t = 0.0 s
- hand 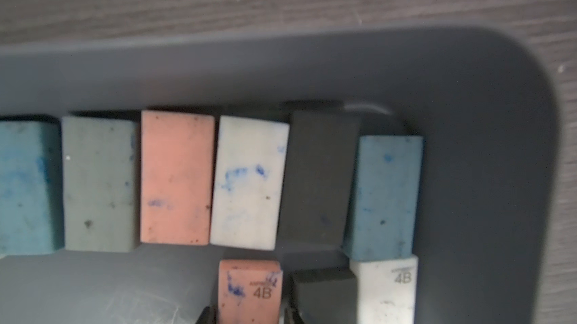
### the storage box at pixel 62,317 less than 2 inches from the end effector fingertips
No.

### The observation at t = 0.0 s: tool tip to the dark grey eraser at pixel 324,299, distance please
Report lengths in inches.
1.1

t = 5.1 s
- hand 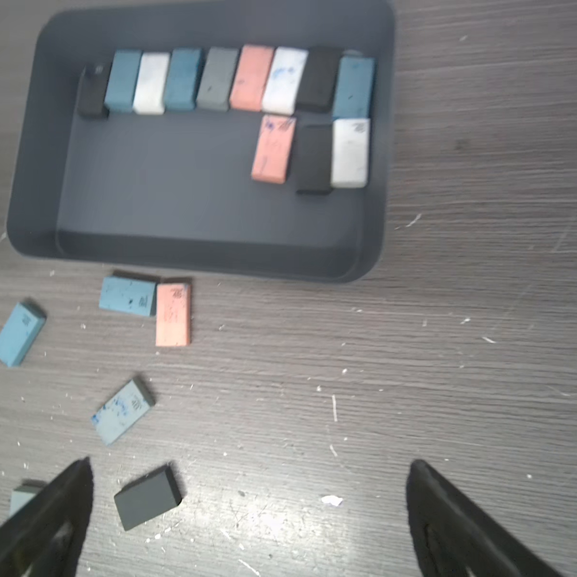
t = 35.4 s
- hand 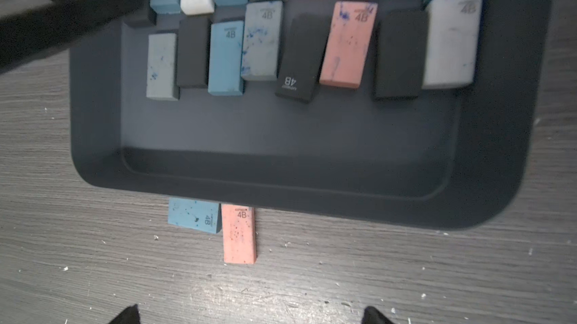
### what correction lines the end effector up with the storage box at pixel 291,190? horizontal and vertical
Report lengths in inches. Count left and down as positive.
-1.0, -0.5

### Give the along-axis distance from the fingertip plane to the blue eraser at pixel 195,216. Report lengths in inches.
3.5

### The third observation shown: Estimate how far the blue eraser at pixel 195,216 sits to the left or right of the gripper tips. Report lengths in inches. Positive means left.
1.9

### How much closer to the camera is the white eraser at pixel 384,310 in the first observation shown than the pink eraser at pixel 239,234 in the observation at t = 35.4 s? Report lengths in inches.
3.2

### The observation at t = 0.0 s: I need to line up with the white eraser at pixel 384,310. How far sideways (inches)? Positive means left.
-2.0

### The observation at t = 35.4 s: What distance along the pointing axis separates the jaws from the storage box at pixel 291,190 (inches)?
3.3

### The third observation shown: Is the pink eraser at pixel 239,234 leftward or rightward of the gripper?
left

